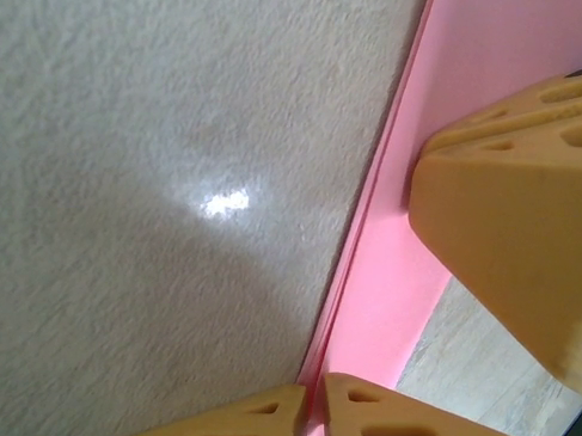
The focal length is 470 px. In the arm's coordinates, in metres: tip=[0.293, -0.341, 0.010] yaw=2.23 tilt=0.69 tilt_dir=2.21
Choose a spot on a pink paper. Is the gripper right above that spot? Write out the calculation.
Pink paper: at (497, 36)
Going straight down, the gripper lands at: (305, 393)
Gap right in the image ≈ 0.045 m
Gap up in the image ≈ 0.064 m
Image right, in the arm's axes = (cos(yaw), sin(yaw)) = (cos(2.23), sin(2.23)) = (-0.612, 0.790)
Image up, in the arm's axes = (-sin(yaw), cos(yaw)) = (-0.790, -0.612)
Move = gap right × image right + gap up × image up = 0.045 × (-0.612, 0.790) + 0.064 × (-0.790, -0.612) = (-0.078, -0.004) m
Goal = tip + move = (0.293, -0.341) + (-0.078, -0.004) = (0.215, -0.345) m
Distance to move = √((-0.078)² + (-0.004)²) = 0.078 m
Lined up (within 0.02 m)? 0.078 ≥ 0.02, so no
